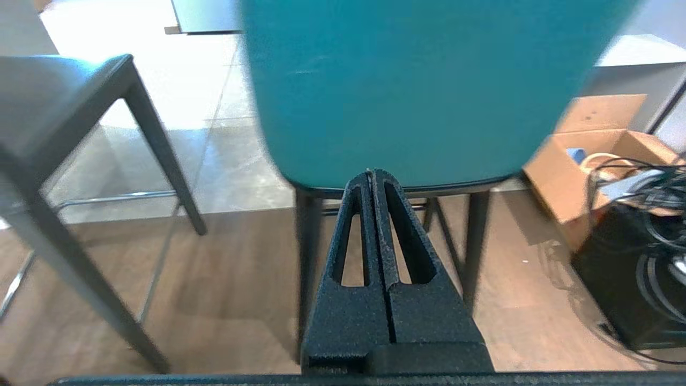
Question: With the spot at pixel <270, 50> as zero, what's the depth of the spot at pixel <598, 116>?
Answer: 30.6 in

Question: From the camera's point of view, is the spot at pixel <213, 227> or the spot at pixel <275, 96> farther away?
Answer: The spot at pixel <213, 227>

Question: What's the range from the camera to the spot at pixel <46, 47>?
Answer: 48.9 in

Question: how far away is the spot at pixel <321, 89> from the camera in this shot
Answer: 12.4 in

